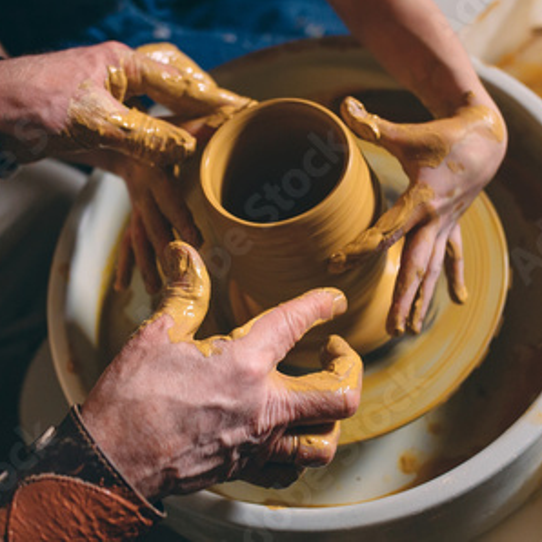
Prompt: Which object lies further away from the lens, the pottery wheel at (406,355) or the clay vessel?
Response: My answer is the pottery wheel.

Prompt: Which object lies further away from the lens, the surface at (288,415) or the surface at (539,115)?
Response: My answer is the surface at (539,115).

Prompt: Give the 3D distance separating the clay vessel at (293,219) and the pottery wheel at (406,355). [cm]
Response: They're about 15.1 cm apart.

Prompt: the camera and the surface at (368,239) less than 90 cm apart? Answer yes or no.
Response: yes

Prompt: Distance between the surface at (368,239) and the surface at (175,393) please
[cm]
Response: 14.2 cm

